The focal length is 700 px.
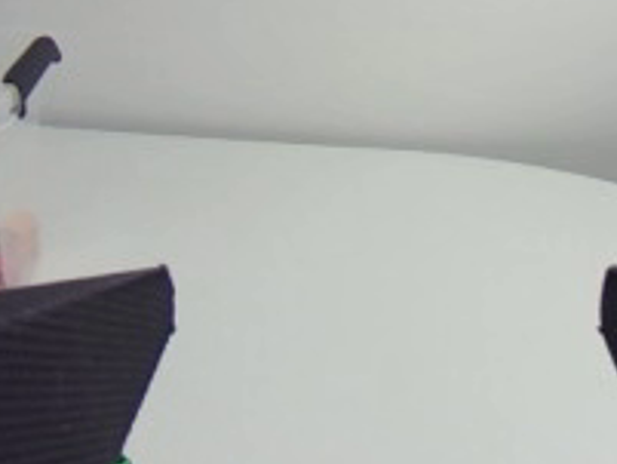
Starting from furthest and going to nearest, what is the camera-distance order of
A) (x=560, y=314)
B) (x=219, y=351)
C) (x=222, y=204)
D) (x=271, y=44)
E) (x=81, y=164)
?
(x=271, y=44) > (x=81, y=164) > (x=222, y=204) > (x=560, y=314) > (x=219, y=351)

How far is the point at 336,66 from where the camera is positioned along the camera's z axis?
0.76 meters

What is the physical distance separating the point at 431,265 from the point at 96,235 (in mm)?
285

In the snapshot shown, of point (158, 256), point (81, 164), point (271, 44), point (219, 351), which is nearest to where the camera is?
point (219, 351)

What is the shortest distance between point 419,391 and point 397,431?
0.136ft

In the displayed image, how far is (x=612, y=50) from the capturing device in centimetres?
74.0

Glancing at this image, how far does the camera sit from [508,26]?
0.73 meters

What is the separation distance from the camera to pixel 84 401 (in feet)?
0.30

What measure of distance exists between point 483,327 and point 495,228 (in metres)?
0.16

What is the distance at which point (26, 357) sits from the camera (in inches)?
3.03

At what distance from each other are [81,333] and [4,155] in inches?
13.94

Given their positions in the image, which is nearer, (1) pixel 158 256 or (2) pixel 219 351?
(2) pixel 219 351

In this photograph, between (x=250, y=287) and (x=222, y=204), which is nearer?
(x=250, y=287)

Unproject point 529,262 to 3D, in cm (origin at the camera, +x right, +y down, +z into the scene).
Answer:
(18.7, 3.0, 57.9)

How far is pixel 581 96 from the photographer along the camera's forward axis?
76.9cm

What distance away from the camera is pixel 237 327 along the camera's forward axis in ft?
1.61

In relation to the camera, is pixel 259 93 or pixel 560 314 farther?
pixel 259 93

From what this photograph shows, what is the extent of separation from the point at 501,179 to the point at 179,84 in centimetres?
37.6

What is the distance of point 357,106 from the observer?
785 millimetres

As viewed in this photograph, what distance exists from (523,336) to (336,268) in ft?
0.53

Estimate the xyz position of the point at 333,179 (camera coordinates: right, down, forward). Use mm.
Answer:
(25, -53, 713)

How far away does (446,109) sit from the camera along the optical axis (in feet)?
2.57

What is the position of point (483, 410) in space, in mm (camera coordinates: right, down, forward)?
(107, 115, 424)
